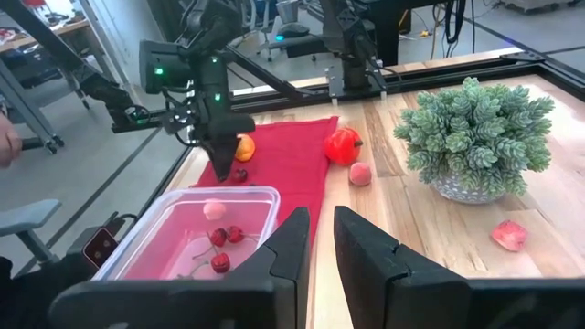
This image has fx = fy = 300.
[request] which way to nudge the arm for the red cherry at (218, 238), left or right
Reply in plain English.
[reply] For the red cherry at (218, 238), it's left.
[request] which way to nudge the arm for the wrinkled dark red fruit at (220, 260), left or right
Reply in plain English.
[reply] For the wrinkled dark red fruit at (220, 260), it's left.
[request] Along the approach direction, how far is the wrinkled dark red fruit at (220, 260) past the fingertips? I need it in centimeters. Reply in plain English.
[reply] Roughly 19 centimetres ahead of the tips.
[request] What distance along the pointing axis separates the jaws from the red cherry at (218, 238)? I need it in centimeters. Reply in plain English.
[reply] 23 centimetres ahead.
